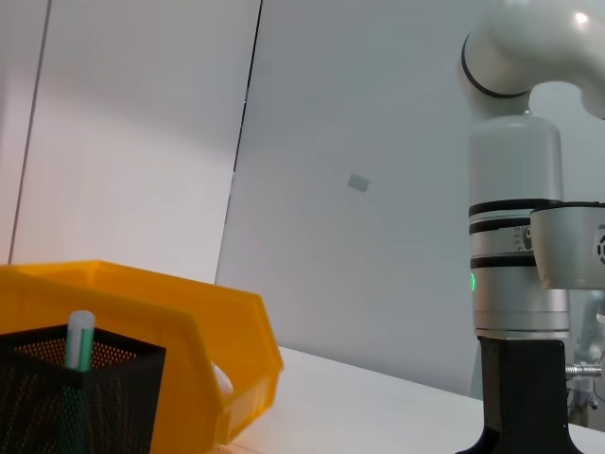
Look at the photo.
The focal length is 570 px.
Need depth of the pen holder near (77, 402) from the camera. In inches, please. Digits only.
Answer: 11.4
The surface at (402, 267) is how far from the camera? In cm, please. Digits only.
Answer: 84.0
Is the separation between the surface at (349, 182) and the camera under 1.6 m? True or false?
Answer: true
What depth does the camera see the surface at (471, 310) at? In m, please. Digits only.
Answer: 0.813
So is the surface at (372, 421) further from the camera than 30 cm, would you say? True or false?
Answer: true
